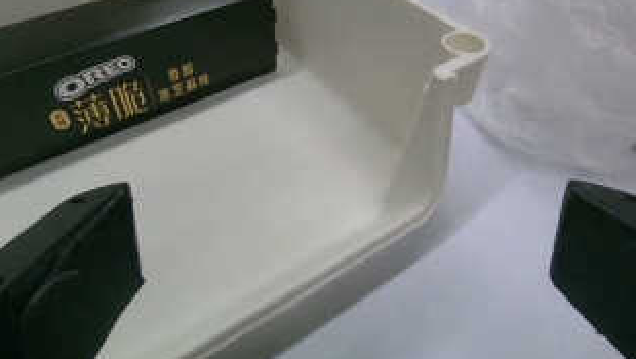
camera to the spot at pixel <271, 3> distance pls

Maybe 25.5 centimetres.

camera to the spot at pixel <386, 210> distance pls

Maybe 21.6 centimetres.

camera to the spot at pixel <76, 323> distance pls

Maybe 7.1 centimetres.

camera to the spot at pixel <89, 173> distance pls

Maybe 22.9 centimetres.

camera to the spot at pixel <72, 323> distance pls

Maybe 7.0 centimetres.

